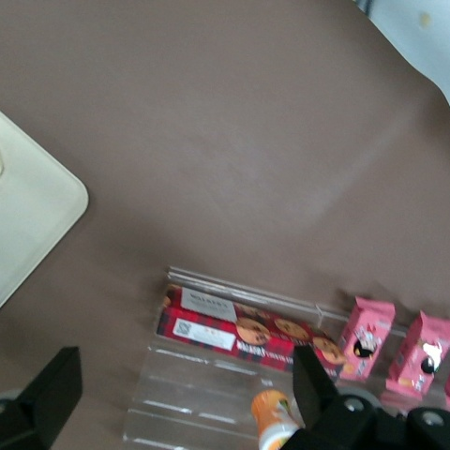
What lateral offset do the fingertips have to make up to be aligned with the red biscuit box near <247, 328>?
For the red biscuit box near <247, 328>: 4.9 centimeters to the right.

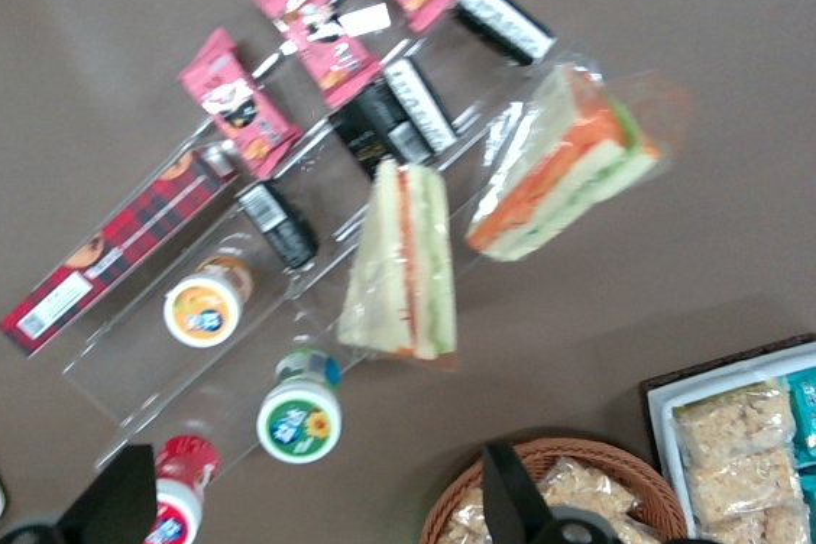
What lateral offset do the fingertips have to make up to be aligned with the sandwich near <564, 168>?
For the sandwich near <564, 168>: 13.3 centimeters to the right.

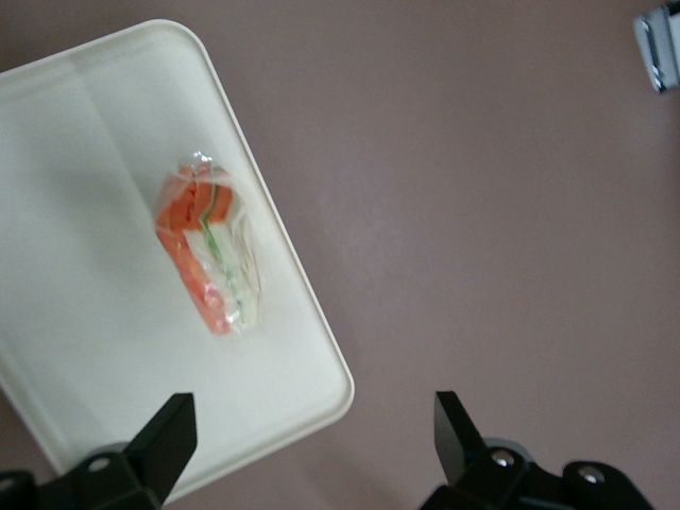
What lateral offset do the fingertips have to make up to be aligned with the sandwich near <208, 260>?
For the sandwich near <208, 260>: 9.2 centimeters to the left.

